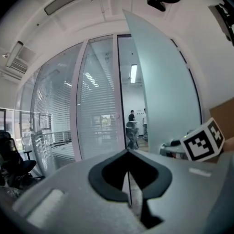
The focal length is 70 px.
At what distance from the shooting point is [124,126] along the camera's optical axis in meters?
0.54

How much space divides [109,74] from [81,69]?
1.112 ft

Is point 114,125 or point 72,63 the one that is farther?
point 72,63

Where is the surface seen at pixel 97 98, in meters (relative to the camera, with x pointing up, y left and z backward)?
(0.157, 0.167, -0.569)

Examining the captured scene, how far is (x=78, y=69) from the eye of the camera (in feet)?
2.00

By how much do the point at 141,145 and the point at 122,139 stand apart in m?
2.37

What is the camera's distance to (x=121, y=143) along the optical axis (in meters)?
0.51

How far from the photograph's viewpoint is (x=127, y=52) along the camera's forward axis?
2.02 metres

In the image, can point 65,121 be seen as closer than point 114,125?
No

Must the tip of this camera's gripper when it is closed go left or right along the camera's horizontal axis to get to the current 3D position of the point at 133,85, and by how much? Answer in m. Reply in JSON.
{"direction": "right", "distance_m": 0.985}

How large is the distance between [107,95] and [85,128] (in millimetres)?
341

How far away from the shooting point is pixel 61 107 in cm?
65.0

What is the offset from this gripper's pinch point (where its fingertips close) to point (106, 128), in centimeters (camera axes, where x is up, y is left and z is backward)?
(-3.8, 10.6, -43.5)

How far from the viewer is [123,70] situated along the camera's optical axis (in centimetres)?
296.3

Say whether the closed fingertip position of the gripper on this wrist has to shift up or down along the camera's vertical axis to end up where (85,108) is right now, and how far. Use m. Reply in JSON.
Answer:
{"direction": "up", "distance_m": 0.121}

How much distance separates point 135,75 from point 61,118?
274.9cm

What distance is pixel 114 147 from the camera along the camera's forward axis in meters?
0.52

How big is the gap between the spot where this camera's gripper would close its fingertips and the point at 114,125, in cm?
42.6

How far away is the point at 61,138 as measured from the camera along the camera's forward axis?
0.62 meters

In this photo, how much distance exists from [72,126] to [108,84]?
0.48m

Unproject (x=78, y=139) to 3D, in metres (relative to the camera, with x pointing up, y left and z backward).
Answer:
(-0.205, 0.347, -0.565)

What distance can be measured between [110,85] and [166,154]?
23.09 inches

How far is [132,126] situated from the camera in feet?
5.12

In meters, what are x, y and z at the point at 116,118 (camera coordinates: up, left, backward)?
(-0.009, 0.002, -0.532)
